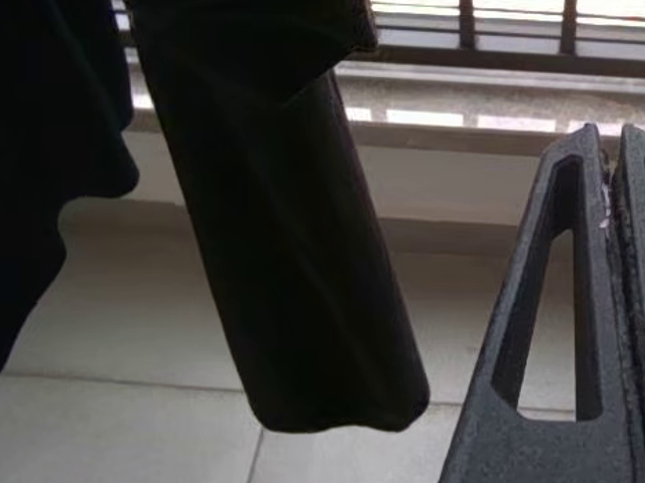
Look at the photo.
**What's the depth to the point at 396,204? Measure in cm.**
Somewhere near 133.0 cm.

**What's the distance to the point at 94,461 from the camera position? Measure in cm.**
About 116.6 cm.

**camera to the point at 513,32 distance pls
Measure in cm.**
119.8 cm or so.

